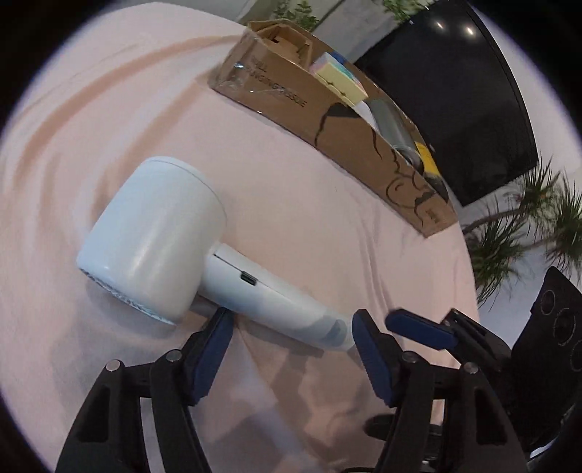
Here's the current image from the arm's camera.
Q1. So how far away from us is the cardboard box near x=327, y=105 in this picture? Measure in m. Format: JSON
A1. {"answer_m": 0.192}

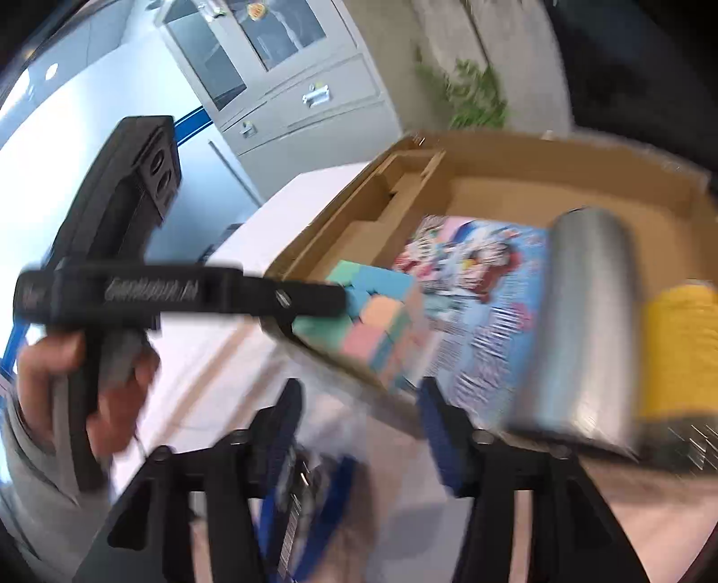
Q2. So how far away from us is the spot at x=249, y=400 in this picture? Measure in m. Format: JSON
A2. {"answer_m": 0.327}

